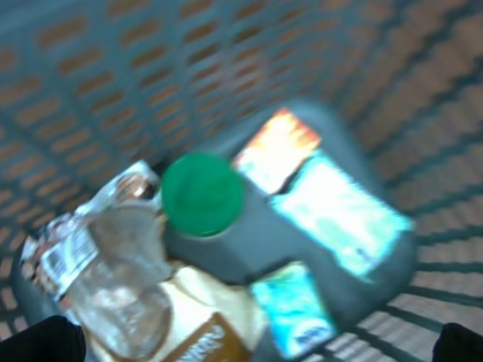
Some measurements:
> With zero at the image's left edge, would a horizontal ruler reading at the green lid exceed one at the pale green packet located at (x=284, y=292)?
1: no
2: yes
1
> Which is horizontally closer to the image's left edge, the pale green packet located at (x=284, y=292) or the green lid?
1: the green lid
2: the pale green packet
1
